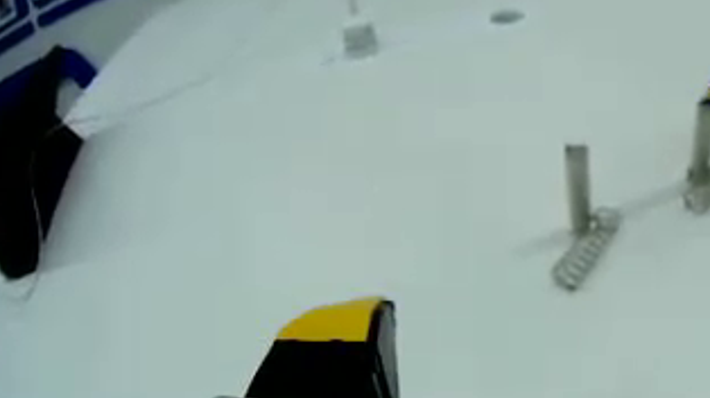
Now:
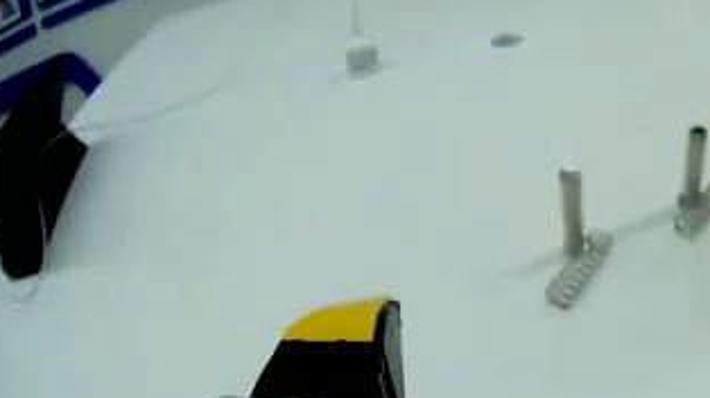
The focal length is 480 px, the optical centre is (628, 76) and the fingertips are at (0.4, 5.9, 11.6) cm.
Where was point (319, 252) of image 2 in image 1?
[317, 241]
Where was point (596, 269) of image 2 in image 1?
[603, 248]
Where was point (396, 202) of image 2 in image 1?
[395, 185]
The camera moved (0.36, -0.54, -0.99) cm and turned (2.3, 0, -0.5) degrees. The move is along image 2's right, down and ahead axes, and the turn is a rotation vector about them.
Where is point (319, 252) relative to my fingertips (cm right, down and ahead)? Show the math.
Same point in image 1: (317, 241)
Lens distortion: too large to triangulate
Estimated depth ≈ 24.8 cm
Right of the camera ≈ -20.0 cm
Down from the camera ≈ 11.4 cm
From the fingertips = (right, down, depth) - fingertips = (-20.0, 11.4, 24.8) - (0.4, 5.9, 11.6) = (-20.4, 5.5, 13.2) cm
Is that point where the fingertips would close? no
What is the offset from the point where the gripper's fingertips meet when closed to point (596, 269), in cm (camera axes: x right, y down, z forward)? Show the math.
Same point in image 1: (603, 248)
Lens distortion: small
Without the rotation = (603, 248) rotated by (-2.3, 0, 0.5) degrees = (601, 270)
Shift in x = 601 - 596 = 5 px, too small to triangulate
Estimated depth ≈ 26.0 cm
Right of the camera ≈ -1.9 cm
Down from the camera ≈ 11.1 cm
From the fingertips = (right, down, depth) - fingertips = (-1.9, 11.1, 26.0) - (0.4, 5.9, 11.6) = (-2.3, 5.2, 14.4) cm
Is that point where the fingertips would close? no
